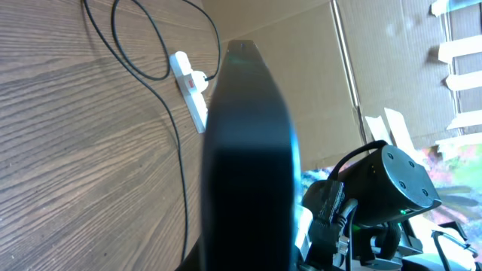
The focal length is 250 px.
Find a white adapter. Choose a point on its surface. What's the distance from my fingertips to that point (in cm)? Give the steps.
Where the fingertips would meet: pixel (239, 222), depth ≈ 9.5 cm
White adapter: pixel (191, 78), depth ≈ 56.8 cm
Forward = object depth - fingertip depth = 56.8 - 9.5 = 47.3 cm
Right of the fingertips ≈ -11.5 cm
Down from the fingertips ≈ -16.7 cm
Straight-line distance = √(forward² + right² + down²) = √(47.3² + (-11.5)² + (-16.7)²) = 51.5 cm
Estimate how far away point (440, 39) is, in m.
0.80
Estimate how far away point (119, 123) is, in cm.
38.9
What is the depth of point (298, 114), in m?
0.97
